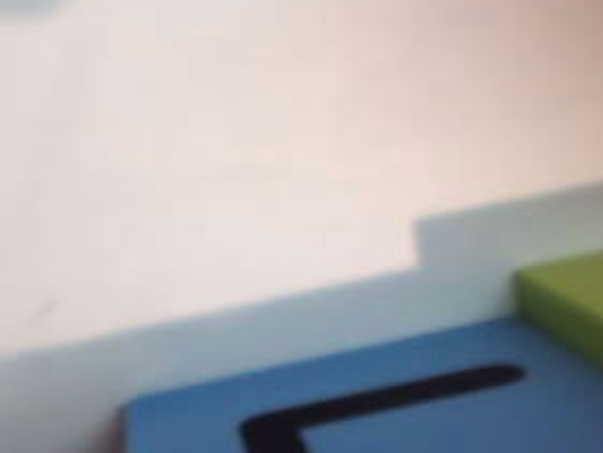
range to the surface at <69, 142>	11.6 centimetres
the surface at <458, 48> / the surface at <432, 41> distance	0.3 centimetres
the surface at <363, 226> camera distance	12.4 centimetres
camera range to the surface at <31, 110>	11.5 centimetres
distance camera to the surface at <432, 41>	12.1 centimetres
